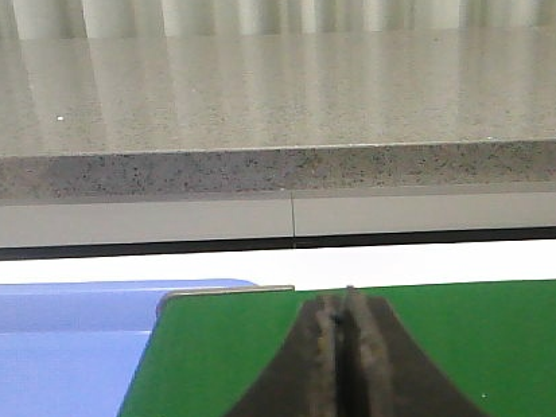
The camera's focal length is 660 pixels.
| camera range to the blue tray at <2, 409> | 16 inches |
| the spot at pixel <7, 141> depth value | 24 inches |
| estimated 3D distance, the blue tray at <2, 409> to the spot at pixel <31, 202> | 8 inches |
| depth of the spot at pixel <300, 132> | 23 inches |
